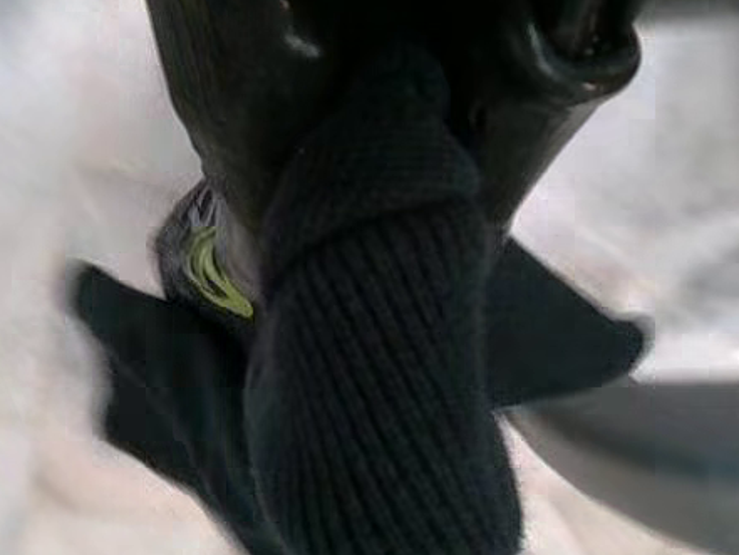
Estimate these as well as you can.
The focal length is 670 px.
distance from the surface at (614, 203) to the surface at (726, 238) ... 16.8 centimeters
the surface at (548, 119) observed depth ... 7.0 centimeters
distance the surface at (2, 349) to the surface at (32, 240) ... 13.7 centimeters
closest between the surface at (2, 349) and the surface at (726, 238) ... the surface at (2, 349)
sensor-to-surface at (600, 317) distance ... 24.8 centimeters
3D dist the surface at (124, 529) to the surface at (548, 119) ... 89.1 centimeters
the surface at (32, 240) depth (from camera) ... 71.1 centimeters
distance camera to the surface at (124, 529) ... 82.5 centimeters
